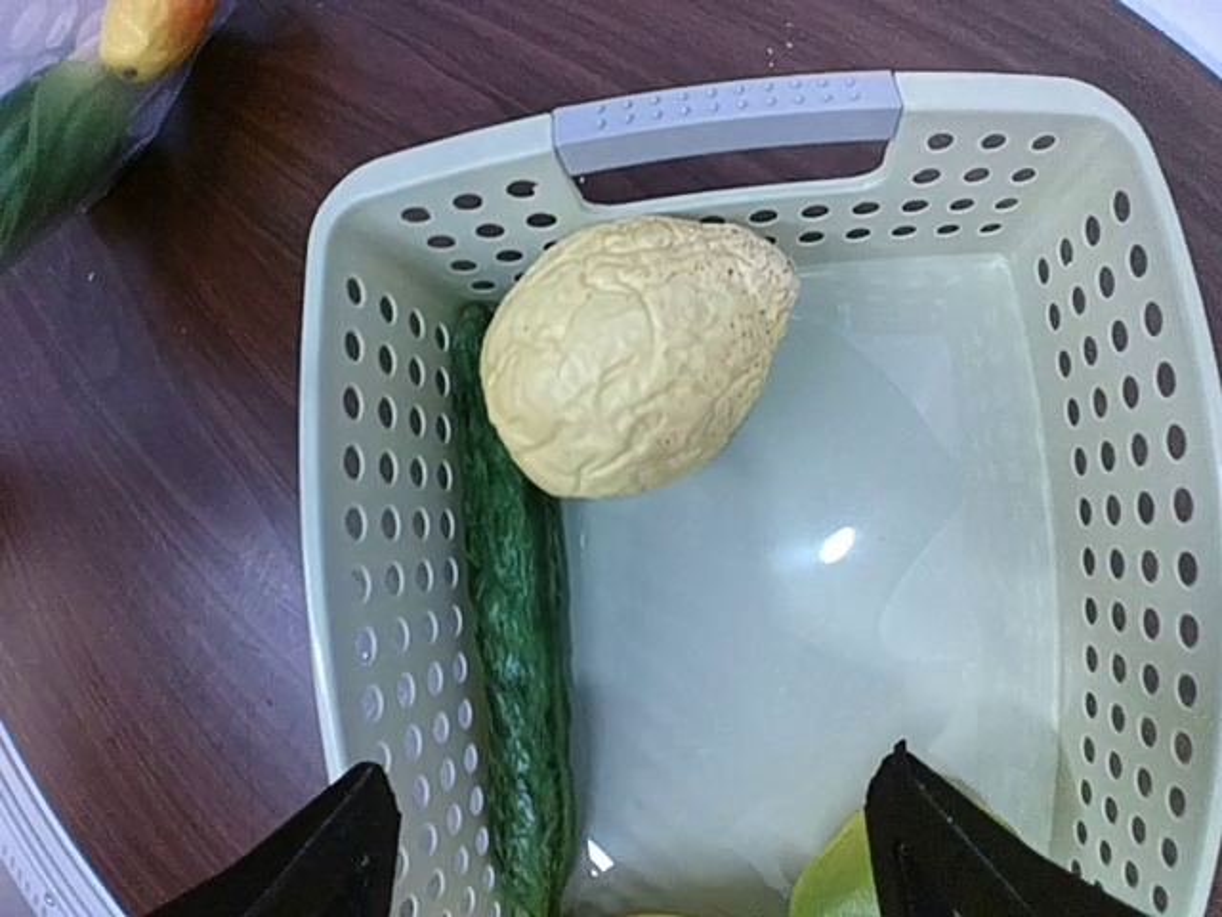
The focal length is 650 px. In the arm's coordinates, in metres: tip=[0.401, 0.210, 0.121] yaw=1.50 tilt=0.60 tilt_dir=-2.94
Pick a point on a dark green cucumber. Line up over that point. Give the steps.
Dark green cucumber: pixel (510, 520)
Going straight down, the gripper lands at: (690, 680)
Offset right in the image ≈ -0.047 m
Offset up in the image ≈ 0.050 m
Image right, in the arm's axes = (cos(yaw), sin(yaw)) = (cos(1.50), sin(1.50)) = (0.071, 0.997)
Image up, in the arm's axes = (-sin(yaw), cos(yaw)) = (-0.997, 0.071)
Move = offset right × image right + offset up × image up = -0.047 × (0.071, 0.997) + 0.050 × (-0.997, 0.071) = (-0.053, -0.043) m
Target = tip + move = (0.401, 0.210) + (-0.053, -0.043) = (0.348, 0.167) m
Distance to move = √((-0.053)² + (-0.043)²) = 0.068 m
Lined up before moving (within 0.02 m)? 0.068 ≥ 0.02, so no
